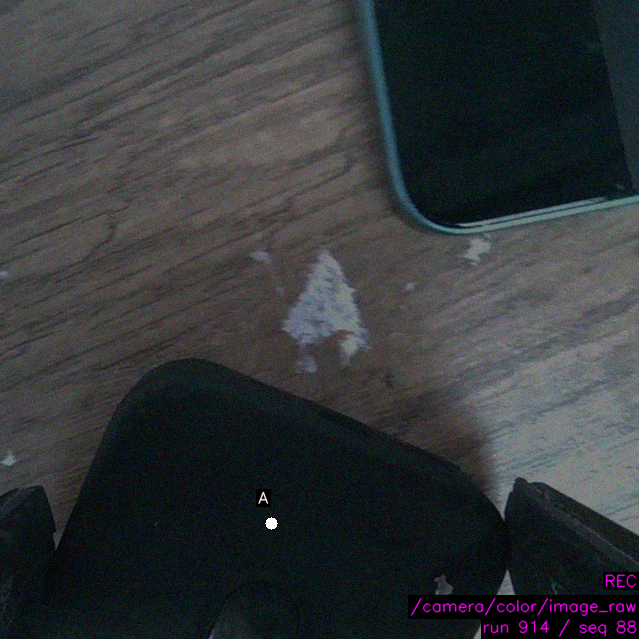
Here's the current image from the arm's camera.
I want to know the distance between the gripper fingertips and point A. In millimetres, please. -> approx. 10 mm
